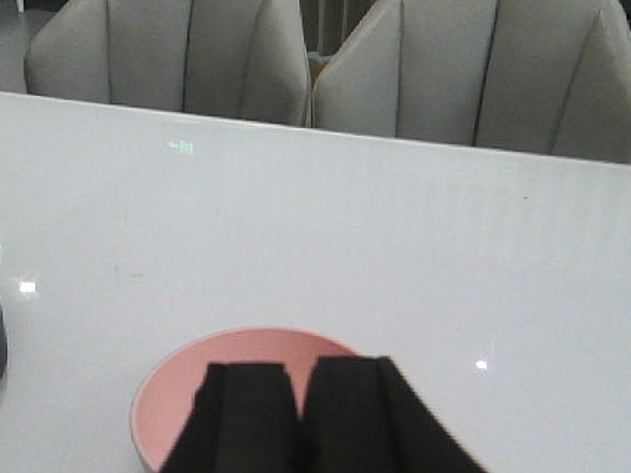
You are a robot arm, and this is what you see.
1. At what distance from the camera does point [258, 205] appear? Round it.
0.7 m.
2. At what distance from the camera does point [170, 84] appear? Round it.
1.3 m.
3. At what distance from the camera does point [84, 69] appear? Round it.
1.2 m.
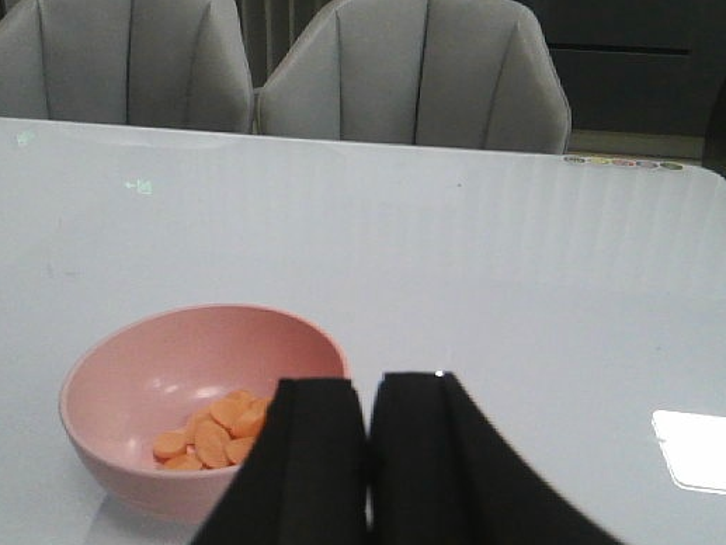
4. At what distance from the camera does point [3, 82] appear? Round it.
1.1 m.
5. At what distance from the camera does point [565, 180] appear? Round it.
0.8 m.
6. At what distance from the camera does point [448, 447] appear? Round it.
0.1 m.
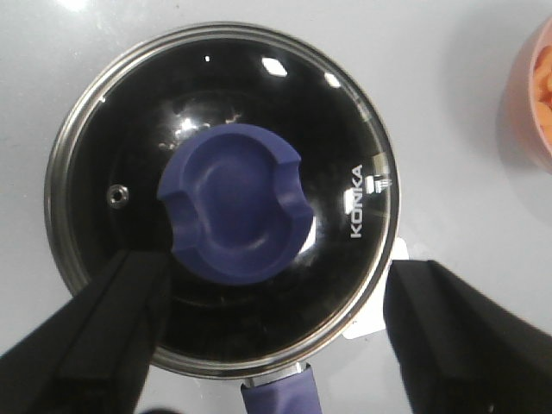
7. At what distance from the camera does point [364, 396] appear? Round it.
0.3 m.
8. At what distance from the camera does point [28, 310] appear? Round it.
0.3 m.
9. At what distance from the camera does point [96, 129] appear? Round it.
0.2 m.
